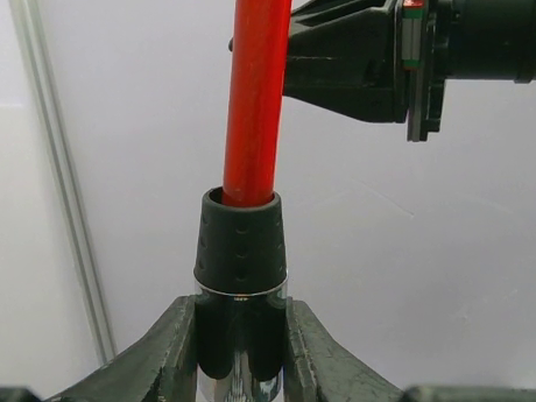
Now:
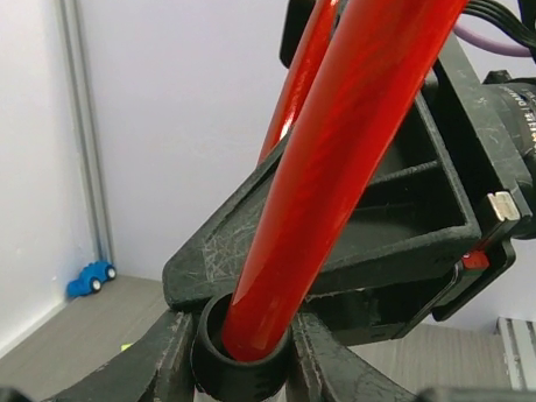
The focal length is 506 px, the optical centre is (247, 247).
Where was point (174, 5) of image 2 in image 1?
[154, 144]
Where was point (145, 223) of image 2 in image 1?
hidden
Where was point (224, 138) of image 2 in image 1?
hidden
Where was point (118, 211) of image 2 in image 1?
[123, 336]
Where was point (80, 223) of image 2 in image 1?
[88, 353]
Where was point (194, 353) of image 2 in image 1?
on the gripper
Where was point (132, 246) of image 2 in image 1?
hidden
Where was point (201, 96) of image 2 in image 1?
[188, 219]
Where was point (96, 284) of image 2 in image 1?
out of view
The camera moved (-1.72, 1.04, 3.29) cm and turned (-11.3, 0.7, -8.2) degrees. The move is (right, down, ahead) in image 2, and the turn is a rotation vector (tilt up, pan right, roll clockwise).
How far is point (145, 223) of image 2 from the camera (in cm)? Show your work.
Match in image 1: hidden, so can't triangulate
Depth by eye ~ 94.9 cm
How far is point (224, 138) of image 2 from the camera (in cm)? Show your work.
Match in image 1: hidden, so can't triangulate
Depth by eye ~ 82.8 cm
